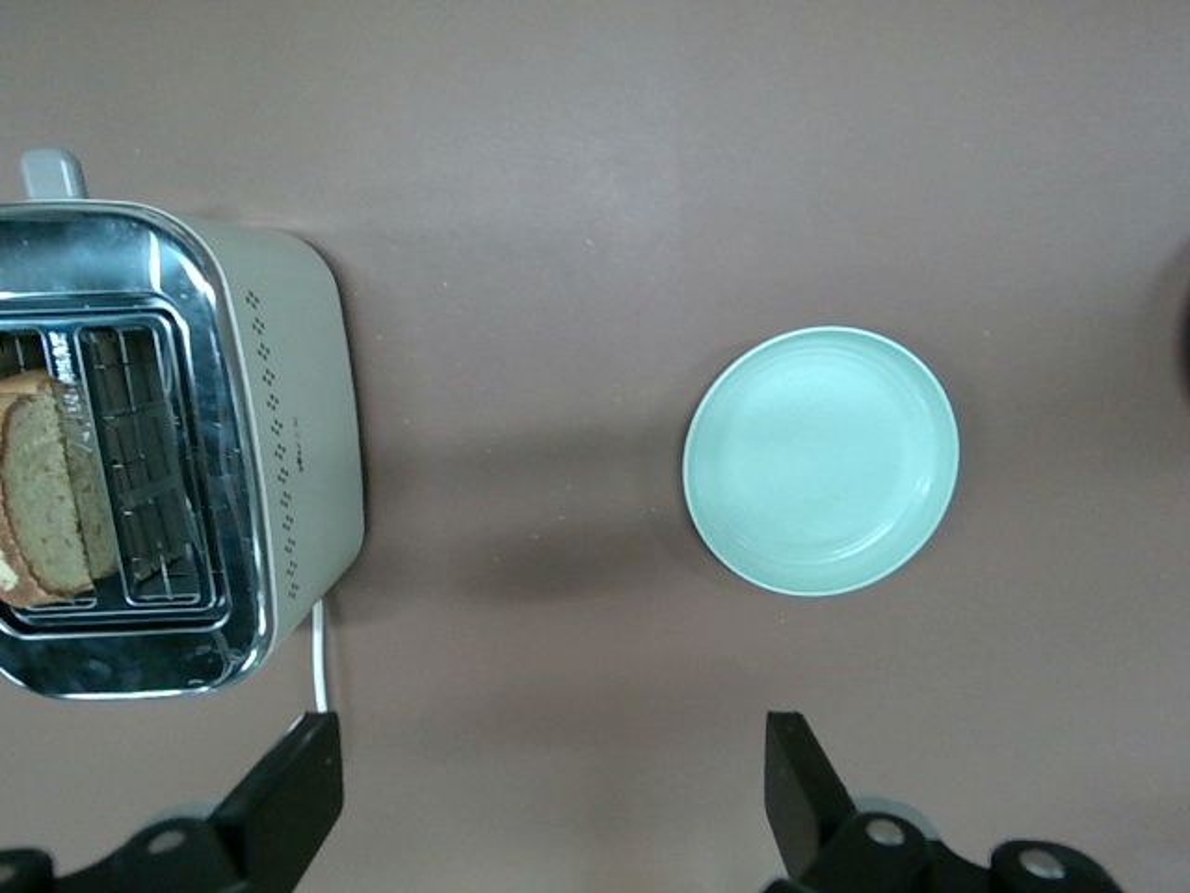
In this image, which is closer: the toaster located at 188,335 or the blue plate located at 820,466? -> Of the toaster located at 188,335 and the blue plate located at 820,466, the shallower in depth is the toaster.
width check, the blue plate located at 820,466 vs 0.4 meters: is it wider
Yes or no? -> No.
